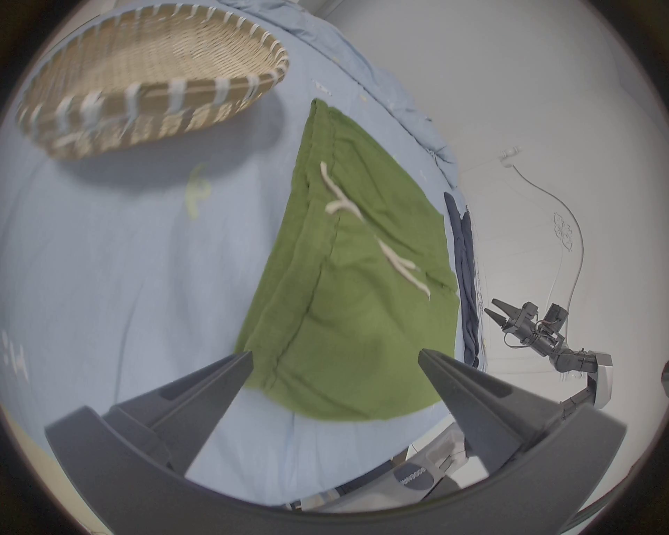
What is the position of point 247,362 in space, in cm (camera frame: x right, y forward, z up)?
(-4.7, 8.4, -5.1)

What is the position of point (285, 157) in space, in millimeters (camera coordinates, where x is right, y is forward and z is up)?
(-55, 176, 121)

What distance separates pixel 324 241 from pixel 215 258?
0.280 ft

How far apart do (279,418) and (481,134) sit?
6.707 ft

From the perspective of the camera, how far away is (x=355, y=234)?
16.6 centimetres

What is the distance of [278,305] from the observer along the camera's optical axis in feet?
0.391

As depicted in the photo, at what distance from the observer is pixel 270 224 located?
153 mm

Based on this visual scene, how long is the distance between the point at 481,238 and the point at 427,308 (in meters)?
0.984

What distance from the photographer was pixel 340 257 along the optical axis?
0.151m

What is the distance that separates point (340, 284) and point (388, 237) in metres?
0.120

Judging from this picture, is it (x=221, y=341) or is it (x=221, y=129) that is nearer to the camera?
(x=221, y=341)

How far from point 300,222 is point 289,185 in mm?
57

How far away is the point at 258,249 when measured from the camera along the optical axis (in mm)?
142

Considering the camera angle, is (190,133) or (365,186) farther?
(365,186)

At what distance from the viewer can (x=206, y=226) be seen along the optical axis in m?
0.117

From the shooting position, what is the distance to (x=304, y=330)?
13.0 cm

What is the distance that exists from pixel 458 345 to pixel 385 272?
454 millimetres

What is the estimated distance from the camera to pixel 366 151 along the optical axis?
21.9cm

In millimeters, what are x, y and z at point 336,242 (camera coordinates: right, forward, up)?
(1, 152, 21)

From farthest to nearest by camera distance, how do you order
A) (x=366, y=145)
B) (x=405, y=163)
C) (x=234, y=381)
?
(x=405, y=163), (x=366, y=145), (x=234, y=381)

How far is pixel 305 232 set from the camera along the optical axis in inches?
5.47

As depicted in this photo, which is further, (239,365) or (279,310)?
(279,310)

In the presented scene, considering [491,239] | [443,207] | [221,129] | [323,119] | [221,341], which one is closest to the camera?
[221,341]
